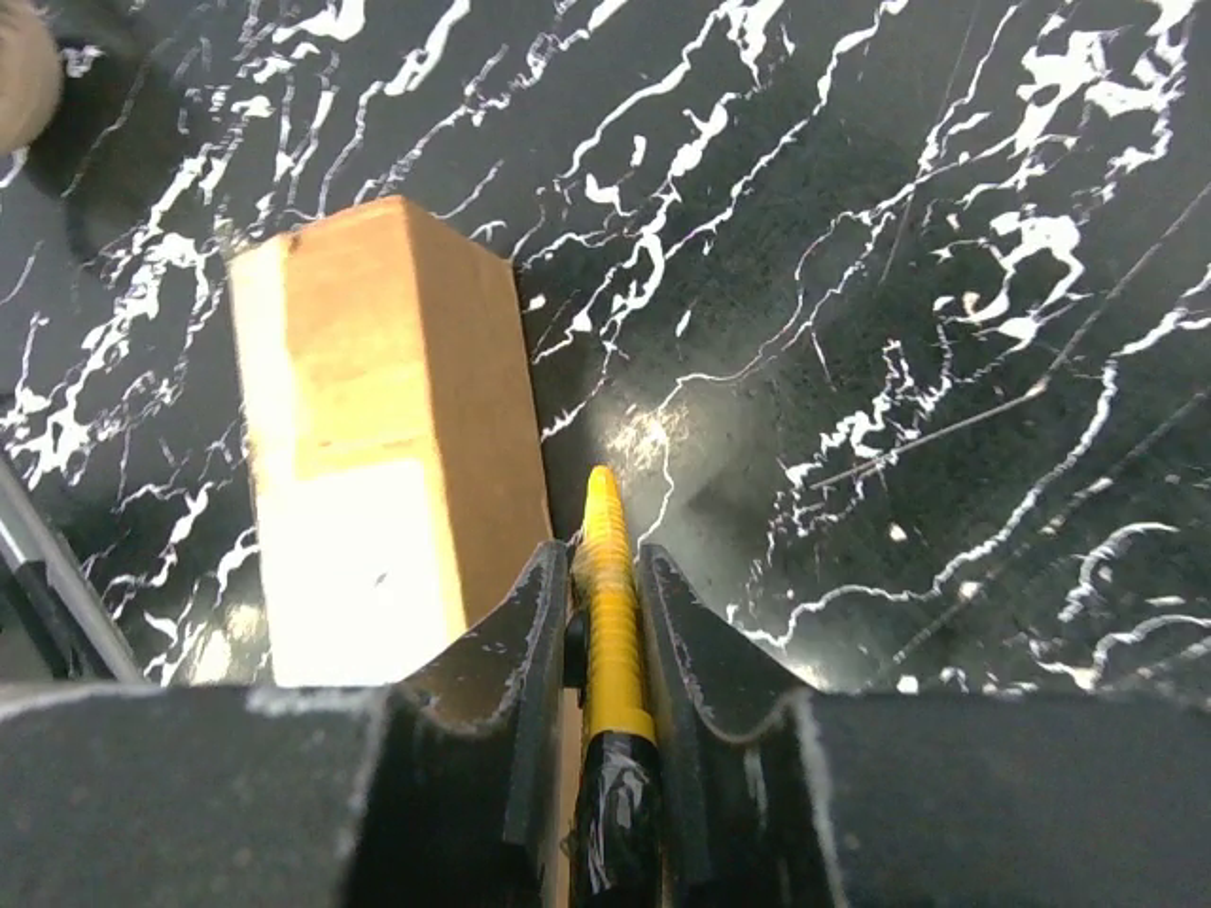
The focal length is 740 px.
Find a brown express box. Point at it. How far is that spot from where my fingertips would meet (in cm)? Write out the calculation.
Where the fingertips would meet: at (604, 558), depth ≈ 14.9 cm
Brown express box: at (379, 379), depth ≈ 22.1 cm
Forward = object depth - fingertip depth = 22.1 - 14.9 = 7.2 cm
Right of the fingertips ≈ -6.8 cm
Down from the fingertips ≈ -4.4 cm
Distance = √(forward² + right² + down²) = √(7.2² + (-6.8)² + (-4.4)²) = 10.8 cm
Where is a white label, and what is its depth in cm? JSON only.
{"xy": [360, 568], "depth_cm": 21.9}
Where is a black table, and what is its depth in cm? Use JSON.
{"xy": [909, 379], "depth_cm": 24.0}
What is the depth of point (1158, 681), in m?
0.21
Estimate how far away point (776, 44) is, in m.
0.26
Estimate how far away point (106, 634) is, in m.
0.36
